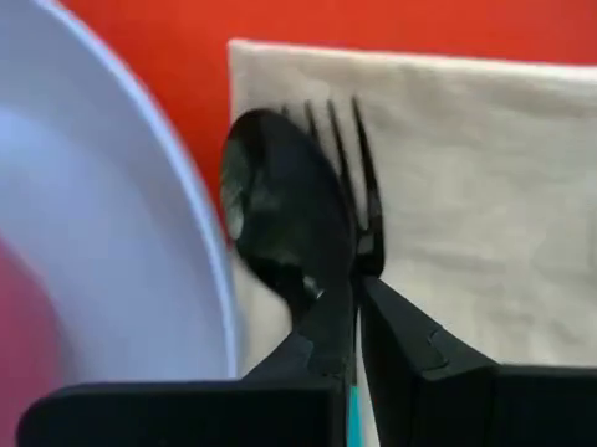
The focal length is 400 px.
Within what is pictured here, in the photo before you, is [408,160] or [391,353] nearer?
[391,353]

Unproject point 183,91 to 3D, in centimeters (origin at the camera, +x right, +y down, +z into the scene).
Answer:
(-4.2, -4.8, 14.7)

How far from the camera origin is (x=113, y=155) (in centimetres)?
14.6

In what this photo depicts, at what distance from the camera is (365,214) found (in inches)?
5.15

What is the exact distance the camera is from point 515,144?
113mm

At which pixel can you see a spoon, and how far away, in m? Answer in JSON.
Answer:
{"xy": [282, 224], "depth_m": 0.131}

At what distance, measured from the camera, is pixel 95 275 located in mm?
163

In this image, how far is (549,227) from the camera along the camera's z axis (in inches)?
4.52

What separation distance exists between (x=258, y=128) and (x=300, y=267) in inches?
1.88

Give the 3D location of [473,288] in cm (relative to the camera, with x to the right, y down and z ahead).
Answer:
(5.6, 2.1, 12.5)

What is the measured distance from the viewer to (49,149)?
0.157 m

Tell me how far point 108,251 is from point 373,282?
11.0cm

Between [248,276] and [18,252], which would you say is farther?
[18,252]

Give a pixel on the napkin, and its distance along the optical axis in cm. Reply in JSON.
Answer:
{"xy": [506, 199], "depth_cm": 11.7}

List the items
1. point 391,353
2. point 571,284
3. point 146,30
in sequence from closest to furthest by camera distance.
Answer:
1. point 391,353
2. point 571,284
3. point 146,30

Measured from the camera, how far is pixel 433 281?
0.128 metres

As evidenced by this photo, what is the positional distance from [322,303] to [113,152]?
0.338 ft

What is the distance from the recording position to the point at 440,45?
118mm

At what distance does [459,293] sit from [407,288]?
16 millimetres
